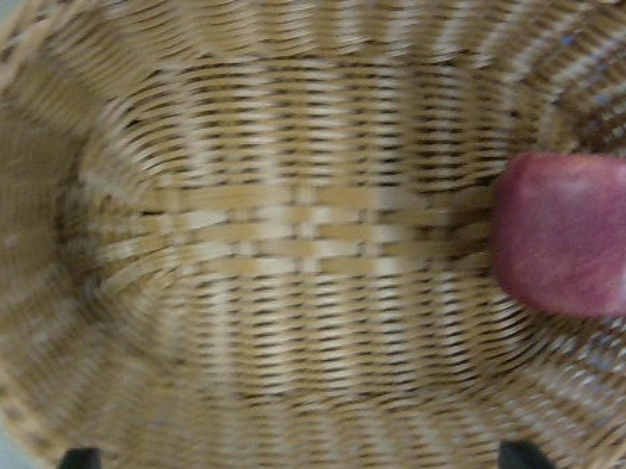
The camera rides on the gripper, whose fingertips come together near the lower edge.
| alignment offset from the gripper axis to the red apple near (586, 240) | right 124 mm; up 40 mm |
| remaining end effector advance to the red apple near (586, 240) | 107 mm |
